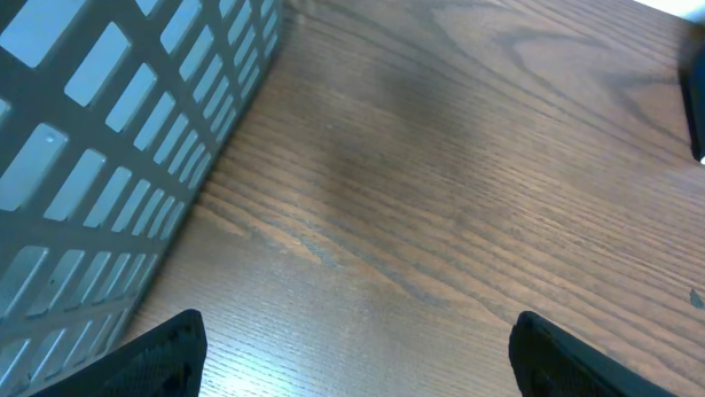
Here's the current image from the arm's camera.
camera depth of the spot at pixel (x=221, y=228) - 29.1 cm
the spot at pixel (x=675, y=376) z distance from camera - 29.4 cm
direct distance the spot at pixel (x=675, y=376)–the spot at pixel (x=606, y=337) - 6.2 cm
farther item, the spot at pixel (x=47, y=371) vs the spot at pixel (x=606, y=337) - the spot at pixel (x=606, y=337)
